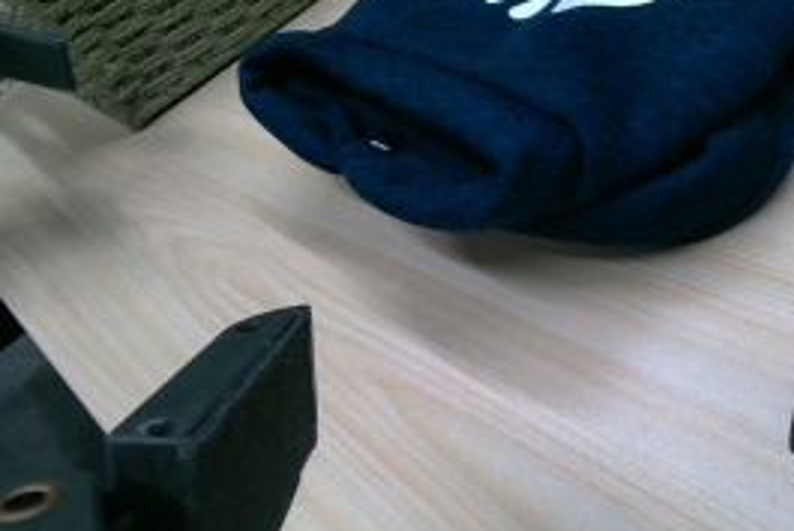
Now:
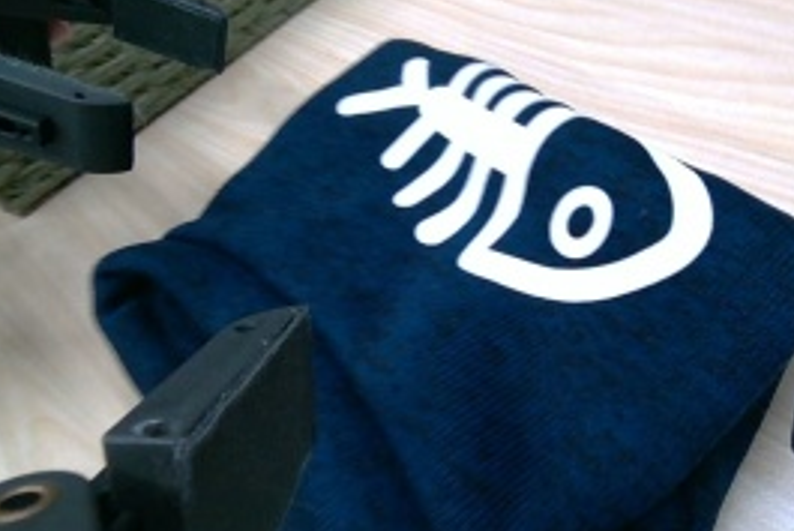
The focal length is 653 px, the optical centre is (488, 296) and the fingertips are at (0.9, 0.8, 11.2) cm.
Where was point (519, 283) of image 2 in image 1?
[608, 1]
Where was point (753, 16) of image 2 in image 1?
out of view
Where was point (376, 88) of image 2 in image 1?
out of view
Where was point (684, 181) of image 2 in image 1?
out of view
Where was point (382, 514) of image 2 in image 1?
[518, 110]
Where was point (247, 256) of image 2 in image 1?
[370, 35]
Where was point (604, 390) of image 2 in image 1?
[691, 36]
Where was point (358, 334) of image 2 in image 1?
[473, 54]
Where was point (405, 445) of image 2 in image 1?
[528, 82]
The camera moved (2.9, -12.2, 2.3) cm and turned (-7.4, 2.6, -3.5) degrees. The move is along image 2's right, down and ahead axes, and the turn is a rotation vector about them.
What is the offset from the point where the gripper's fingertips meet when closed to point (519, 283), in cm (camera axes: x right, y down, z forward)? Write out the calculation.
Same point in image 1: (608, 1)
Lens distortion: small
Corrected for the turn = (608, 1) rotated by (7.4, -2.6, 3.5) degrees = (606, -97)
Parallax in y = -97 - 283 = -380 px
Pixels from centre = -97 - 296 = -393 px
Depth = (focal length * move down - pixels from centre * move ahead) / parallax = (653 * (-12.2) - (-393) * 2.3) / (-380) = (-7966.6 - (-903.9)) / (-380) = -7062.7 / (-380) = 18.6 cm
Right of the camera = (x - centre x) * depth / focal length = (519 - 488) * 18.6 / 653 = 0.9 cm
Down from the camera = (y - centre y) * depth / focal length = (283 - 296) * 18.6 / 653 = -0.4 cm
From the fingertips = (right, down, depth) - fingertips = (0.9, -0.4, 18.6) - (0.9, 0.8, 11.2) = (0.0, -1.2, 7.4) cm
Would closing now pinch that exact spot? no
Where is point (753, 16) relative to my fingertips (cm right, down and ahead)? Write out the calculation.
Same point in image 1: out of view, so can't triangulate
Depth ≈ 28.6 cm
Right of the camera ≈ 11.7 cm
Down from the camera ≈ -12.4 cm
From the fingertips = (right, down, depth) - fingertips = (11.7, -12.4, 28.6) - (0.9, 0.8, 11.2) = (10.8, -13.2, 17.4) cm
Would closing now pinch that exact spot? no
